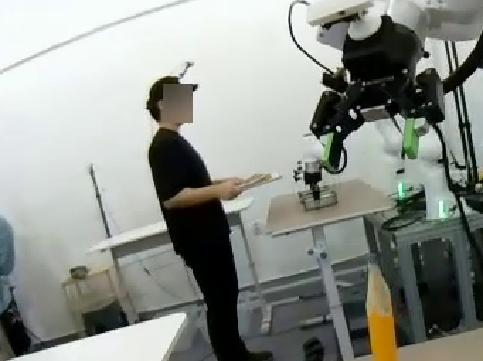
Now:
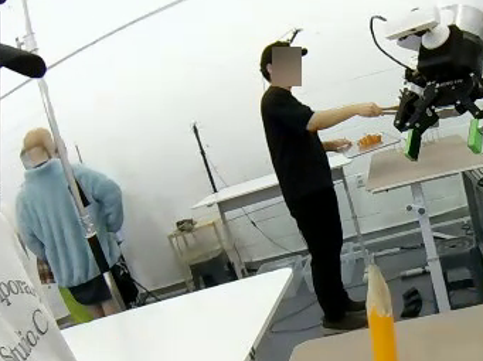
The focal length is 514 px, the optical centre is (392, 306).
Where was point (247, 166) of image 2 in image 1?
[141, 211]
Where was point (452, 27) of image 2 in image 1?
[384, 17]
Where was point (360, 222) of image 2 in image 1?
[257, 271]
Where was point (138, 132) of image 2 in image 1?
[34, 171]
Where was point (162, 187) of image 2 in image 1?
[56, 231]
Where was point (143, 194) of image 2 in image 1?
[38, 238]
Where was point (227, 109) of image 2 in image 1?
[125, 150]
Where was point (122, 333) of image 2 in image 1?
out of view
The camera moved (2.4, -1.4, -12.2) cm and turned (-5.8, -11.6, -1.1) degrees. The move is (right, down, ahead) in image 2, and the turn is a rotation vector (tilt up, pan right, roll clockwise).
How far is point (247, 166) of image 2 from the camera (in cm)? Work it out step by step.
Same point in image 1: (141, 211)
Lens distortion: too large to triangulate
Estimated depth ≈ 427.3 cm
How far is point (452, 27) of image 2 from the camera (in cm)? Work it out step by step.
Same point in image 1: (384, 17)
Lens distortion: too large to triangulate
Estimated depth ≈ 59.0 cm
